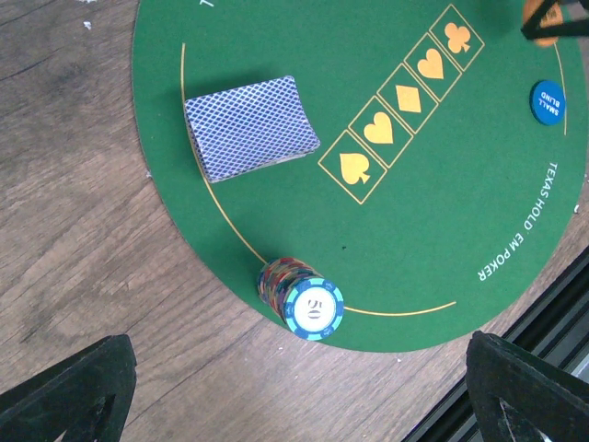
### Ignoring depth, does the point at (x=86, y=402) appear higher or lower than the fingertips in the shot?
The point at (x=86, y=402) is lower in the shot.

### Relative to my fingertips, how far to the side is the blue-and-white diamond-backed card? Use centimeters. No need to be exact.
I'd say 4 cm to the left.

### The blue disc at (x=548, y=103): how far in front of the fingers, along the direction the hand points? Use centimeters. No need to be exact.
About 34 cm.

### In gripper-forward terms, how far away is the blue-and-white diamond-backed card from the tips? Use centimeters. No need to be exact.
20 cm from the fingertips.

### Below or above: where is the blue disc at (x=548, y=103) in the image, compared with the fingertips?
In the image, the blue disc at (x=548, y=103) is above the fingertips.

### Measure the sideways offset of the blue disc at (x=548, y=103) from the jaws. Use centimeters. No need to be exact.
Roughly 28 cm to the right for the blue disc at (x=548, y=103).

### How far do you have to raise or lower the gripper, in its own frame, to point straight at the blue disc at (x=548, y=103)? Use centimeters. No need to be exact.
Moving 3 cm up aligns it.

